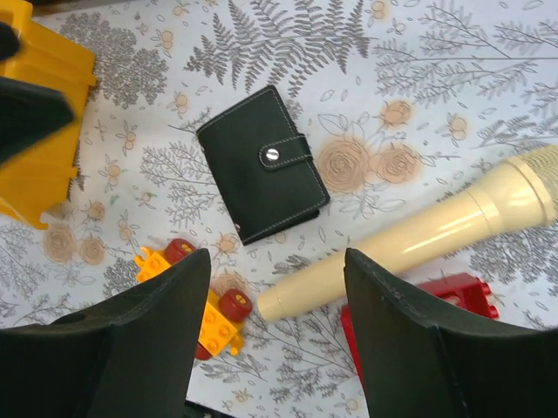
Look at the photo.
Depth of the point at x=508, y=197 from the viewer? 8.1 in
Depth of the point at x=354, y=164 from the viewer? 10.6 in
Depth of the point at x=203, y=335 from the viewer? 10.8 in
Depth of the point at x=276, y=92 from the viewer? 10.5 in
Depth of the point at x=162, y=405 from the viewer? 3.7 in
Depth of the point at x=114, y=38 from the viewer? 12.5 in
